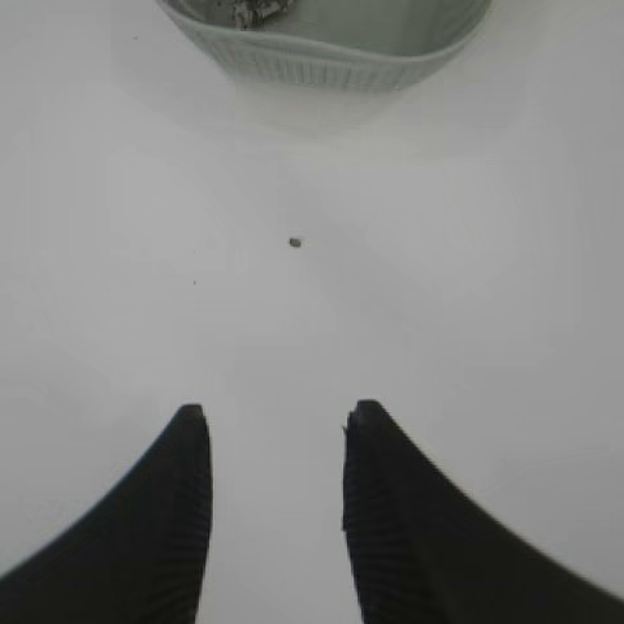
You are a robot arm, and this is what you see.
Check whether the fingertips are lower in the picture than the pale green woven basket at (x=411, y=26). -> Yes.
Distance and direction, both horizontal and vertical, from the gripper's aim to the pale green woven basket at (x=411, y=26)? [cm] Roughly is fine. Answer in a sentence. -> Translate 8 centimeters right and 6 centimeters up.
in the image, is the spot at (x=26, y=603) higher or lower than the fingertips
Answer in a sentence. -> In the image, the spot at (x=26, y=603) appears lower than the fingertips.
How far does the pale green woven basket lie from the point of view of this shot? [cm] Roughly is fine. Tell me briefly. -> Close to 34 centimeters.
